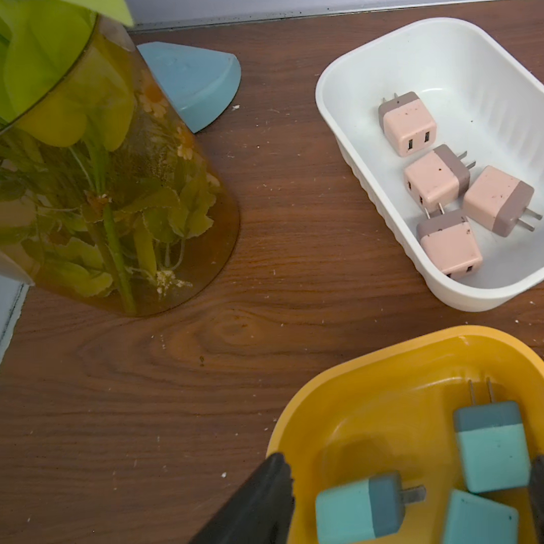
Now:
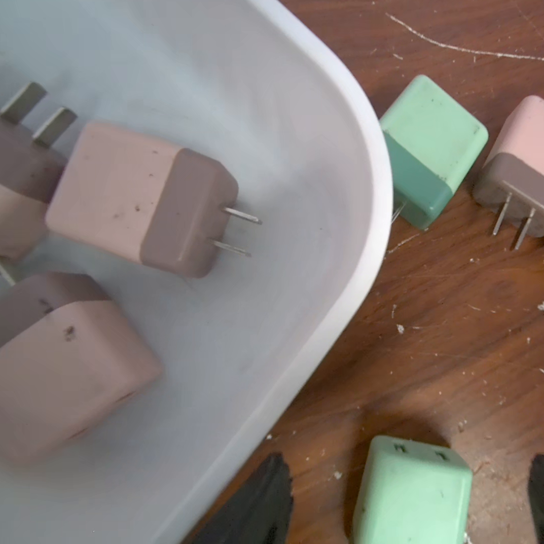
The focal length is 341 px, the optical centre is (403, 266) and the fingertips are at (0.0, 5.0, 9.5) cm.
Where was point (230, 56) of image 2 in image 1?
out of view
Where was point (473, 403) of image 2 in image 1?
out of view
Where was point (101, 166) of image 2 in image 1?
[491, 180]
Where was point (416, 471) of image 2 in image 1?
out of view
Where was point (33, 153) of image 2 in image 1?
[467, 171]
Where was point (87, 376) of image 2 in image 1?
[470, 248]
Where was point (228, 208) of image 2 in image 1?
[527, 209]
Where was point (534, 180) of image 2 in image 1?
out of view
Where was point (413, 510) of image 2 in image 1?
out of view
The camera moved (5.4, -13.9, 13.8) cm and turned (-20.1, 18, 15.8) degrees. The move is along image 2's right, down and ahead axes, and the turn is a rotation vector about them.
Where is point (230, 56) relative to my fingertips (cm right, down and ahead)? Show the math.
Match in image 1: out of view, so can't triangulate
Depth by eye ≈ 12.0 cm
Right of the camera ≈ -6.1 cm
Down from the camera ≈ -7.0 cm
Offset = (right, down, depth) - fingertips = (-6.1, -7.0, 12.0) - (0.0, 5.0, 9.5) = (-6.1, -12.0, 2.5) cm
If I closed now, would that point be between the fingertips? no
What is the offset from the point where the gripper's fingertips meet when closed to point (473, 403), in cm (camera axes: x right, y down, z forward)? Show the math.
Match in image 1: out of view, so can't triangulate
Depth by eye ≈ 16.0 cm
Right of the camera ≈ 3.3 cm
Down from the camera ≈ 6.0 cm
Offset = (right, down, depth) - fingertips = (3.3, 6.0, 16.0) - (0.0, 5.0, 9.5) = (3.3, 1.0, 6.5) cm
If I closed now, would that point be between the fingertips? no
